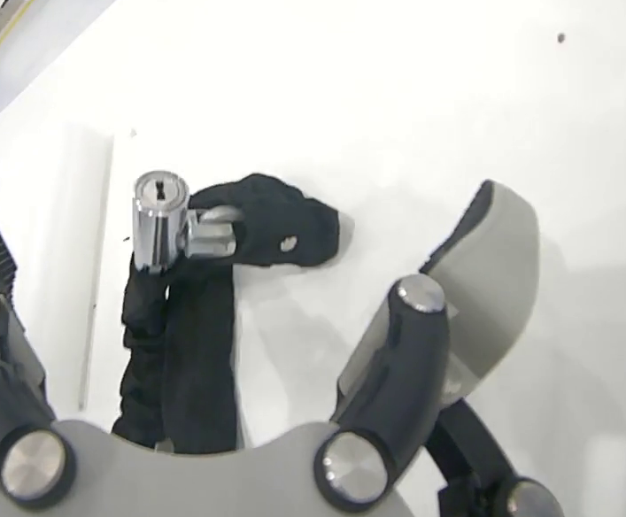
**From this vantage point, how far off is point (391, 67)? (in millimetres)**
I'd say 194 mm.

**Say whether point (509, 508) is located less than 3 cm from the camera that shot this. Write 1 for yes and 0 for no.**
0

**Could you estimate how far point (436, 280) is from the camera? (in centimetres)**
8.7 cm.

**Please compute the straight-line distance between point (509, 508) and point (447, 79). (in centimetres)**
Roughly 15.1 cm.

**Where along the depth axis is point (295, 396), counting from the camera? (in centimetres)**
It's about 19.0 cm away.

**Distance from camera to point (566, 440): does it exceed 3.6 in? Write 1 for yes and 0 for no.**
1

